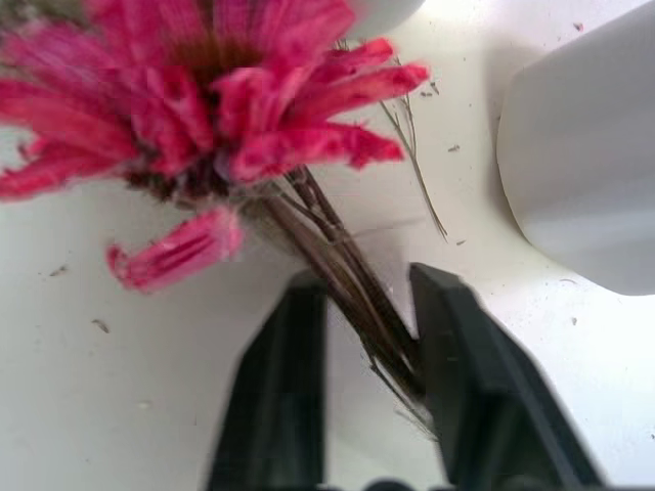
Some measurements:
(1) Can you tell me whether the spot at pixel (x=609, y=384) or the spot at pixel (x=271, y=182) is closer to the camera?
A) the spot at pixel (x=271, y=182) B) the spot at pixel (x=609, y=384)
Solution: A) the spot at pixel (x=271, y=182)
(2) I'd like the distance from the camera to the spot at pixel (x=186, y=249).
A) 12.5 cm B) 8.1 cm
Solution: B) 8.1 cm
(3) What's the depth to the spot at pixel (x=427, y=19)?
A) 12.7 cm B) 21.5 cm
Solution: A) 12.7 cm
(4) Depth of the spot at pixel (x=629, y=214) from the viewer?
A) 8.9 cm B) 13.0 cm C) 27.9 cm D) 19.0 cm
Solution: A) 8.9 cm
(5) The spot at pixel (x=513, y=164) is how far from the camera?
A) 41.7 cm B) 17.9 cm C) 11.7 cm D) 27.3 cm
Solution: C) 11.7 cm
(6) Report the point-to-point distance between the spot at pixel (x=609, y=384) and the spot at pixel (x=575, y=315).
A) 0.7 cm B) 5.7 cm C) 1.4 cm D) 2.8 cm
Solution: D) 2.8 cm
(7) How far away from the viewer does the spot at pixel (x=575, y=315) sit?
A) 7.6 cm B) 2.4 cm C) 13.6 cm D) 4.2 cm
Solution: C) 13.6 cm
